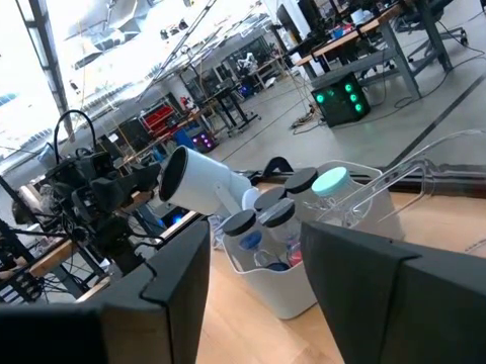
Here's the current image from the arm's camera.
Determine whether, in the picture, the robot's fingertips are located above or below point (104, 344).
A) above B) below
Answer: A
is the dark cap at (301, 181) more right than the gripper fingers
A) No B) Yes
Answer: B
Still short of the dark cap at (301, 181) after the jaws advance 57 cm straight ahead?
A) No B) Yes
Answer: A
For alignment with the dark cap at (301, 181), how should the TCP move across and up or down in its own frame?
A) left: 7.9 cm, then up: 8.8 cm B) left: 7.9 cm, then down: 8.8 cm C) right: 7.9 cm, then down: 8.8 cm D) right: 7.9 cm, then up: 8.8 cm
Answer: C
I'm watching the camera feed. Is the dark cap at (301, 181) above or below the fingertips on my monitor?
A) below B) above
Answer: B
